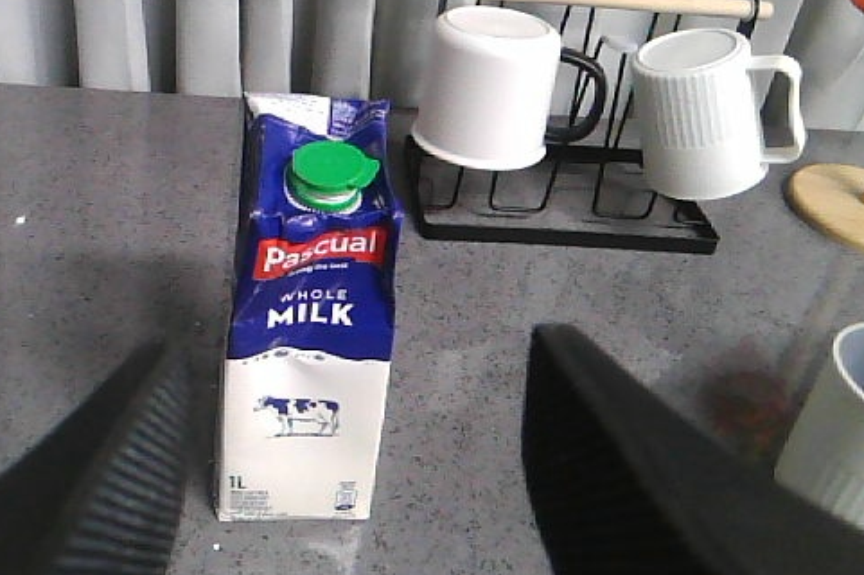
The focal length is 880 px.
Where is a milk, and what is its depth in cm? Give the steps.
Location: (309, 333)
Opposite edges: (233, 304), (394, 319)
Size in pixels = √((394 − 233)² + (319 − 304)²) = 162 px
Physical size ≈ 6.8 cm
Depth = focal length × physical size / size in pixels = 880 × 6.8 / 162 = 36.9 cm
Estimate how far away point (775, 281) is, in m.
0.650
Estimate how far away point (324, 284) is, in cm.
36.5
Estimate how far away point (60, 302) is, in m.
0.544
